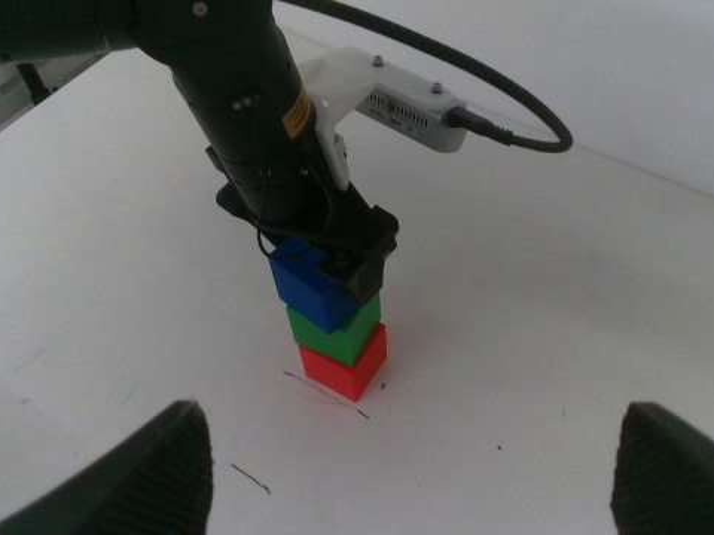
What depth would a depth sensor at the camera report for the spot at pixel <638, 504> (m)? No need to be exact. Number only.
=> 0.11
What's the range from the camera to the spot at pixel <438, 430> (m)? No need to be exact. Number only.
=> 0.52
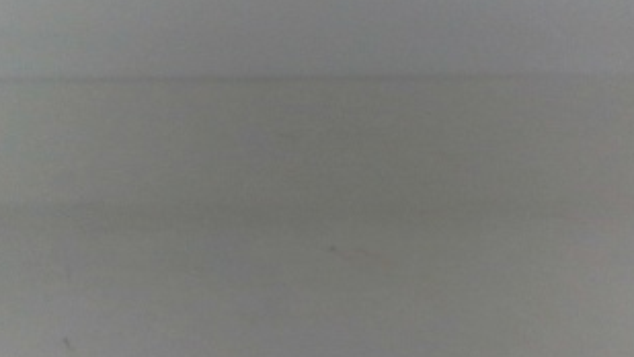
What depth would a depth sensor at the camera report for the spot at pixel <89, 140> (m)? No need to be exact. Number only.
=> 0.57
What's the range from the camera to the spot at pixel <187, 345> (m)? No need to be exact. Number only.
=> 0.39
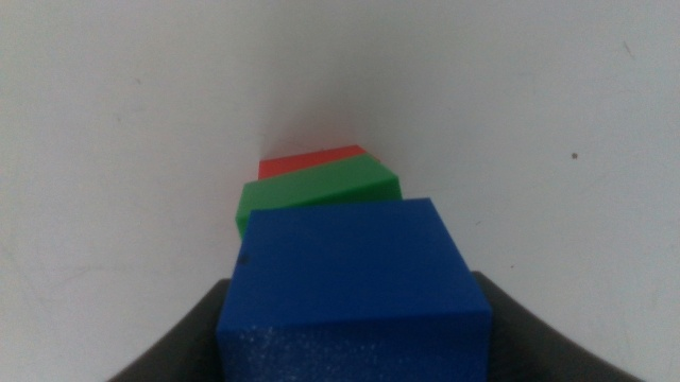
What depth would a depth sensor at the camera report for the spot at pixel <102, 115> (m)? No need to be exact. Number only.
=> 0.21
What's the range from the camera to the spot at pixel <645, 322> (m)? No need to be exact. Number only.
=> 0.28
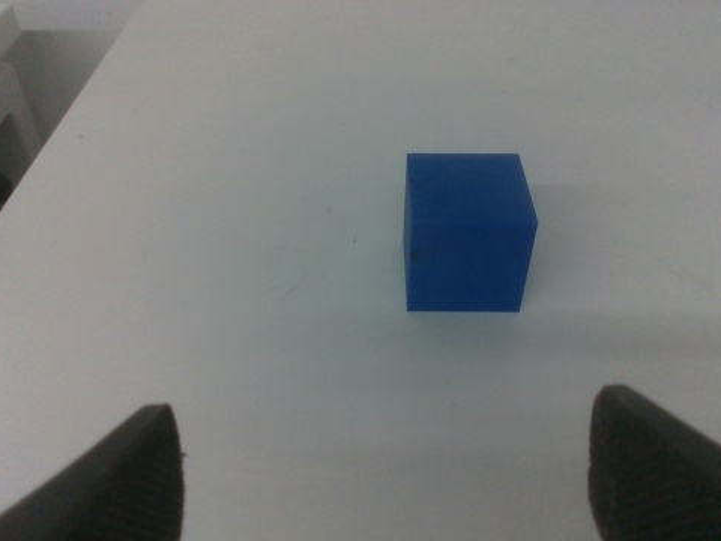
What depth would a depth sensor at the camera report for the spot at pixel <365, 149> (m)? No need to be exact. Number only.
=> 0.39
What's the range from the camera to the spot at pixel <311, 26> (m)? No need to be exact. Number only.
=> 0.52
